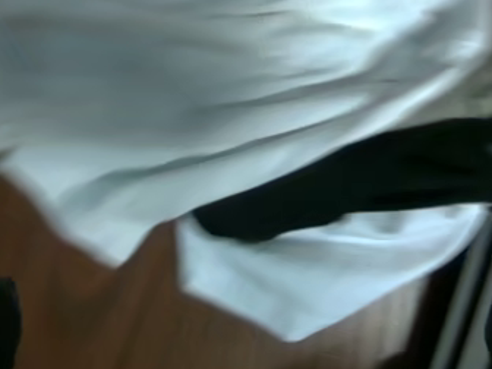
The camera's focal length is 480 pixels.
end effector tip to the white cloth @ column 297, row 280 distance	150 mm
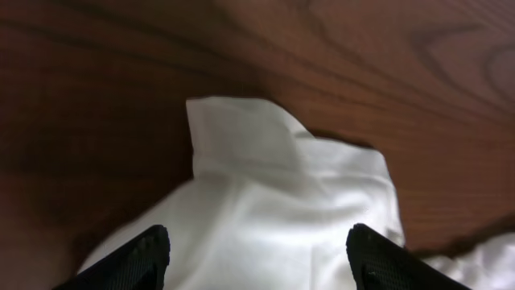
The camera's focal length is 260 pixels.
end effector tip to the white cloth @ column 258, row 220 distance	44 mm
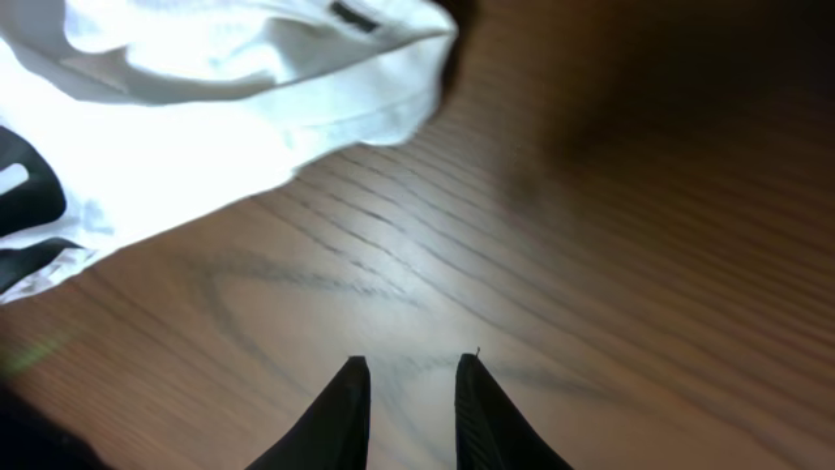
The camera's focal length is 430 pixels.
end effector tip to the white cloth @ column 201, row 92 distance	121 mm
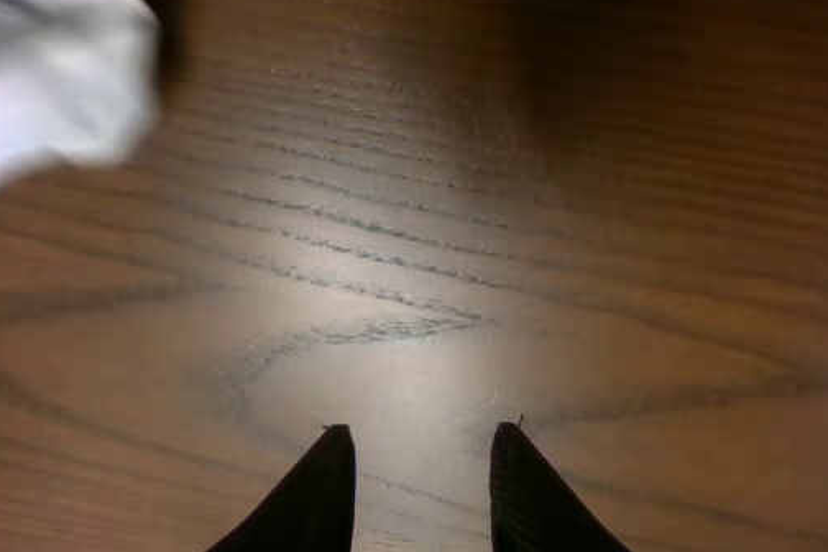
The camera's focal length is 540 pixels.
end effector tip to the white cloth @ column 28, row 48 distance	147 mm
